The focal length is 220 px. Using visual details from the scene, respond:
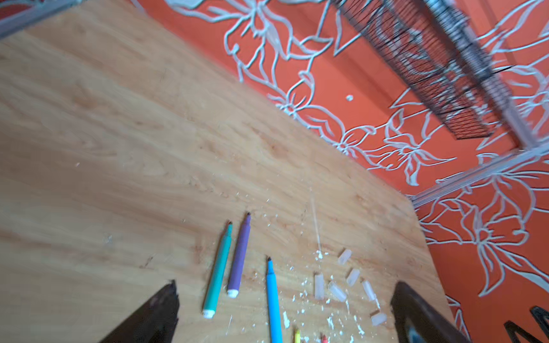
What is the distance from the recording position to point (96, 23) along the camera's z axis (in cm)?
39.7

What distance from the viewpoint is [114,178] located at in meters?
0.292

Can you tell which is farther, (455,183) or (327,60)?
(455,183)

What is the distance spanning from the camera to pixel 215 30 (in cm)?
52.3

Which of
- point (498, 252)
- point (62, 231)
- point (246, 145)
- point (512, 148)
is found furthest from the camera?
point (512, 148)

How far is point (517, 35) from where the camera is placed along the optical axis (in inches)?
18.39

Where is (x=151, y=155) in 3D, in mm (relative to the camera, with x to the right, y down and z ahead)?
(-188, -24, 337)

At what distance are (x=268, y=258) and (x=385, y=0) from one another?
542 mm

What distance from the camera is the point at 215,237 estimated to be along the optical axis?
1.086 ft

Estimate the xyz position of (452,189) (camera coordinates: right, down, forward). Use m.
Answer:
(0.708, 0.068, 0.828)

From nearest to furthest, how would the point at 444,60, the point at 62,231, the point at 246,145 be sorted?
the point at 62,231 → the point at 246,145 → the point at 444,60

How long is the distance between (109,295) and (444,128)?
2.864 ft

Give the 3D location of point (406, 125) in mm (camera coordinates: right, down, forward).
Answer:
(423, -136, 673)

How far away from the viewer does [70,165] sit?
272 mm

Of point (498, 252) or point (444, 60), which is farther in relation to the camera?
point (498, 252)

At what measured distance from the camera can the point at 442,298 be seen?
2.101ft

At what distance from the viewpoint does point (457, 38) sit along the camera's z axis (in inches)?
18.11

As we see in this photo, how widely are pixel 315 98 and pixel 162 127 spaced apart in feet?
1.397

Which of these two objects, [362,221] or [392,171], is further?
[392,171]

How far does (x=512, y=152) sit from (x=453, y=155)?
18.2cm

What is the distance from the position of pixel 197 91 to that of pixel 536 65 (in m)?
0.816

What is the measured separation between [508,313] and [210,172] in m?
0.894

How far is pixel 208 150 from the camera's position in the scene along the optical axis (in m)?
0.404
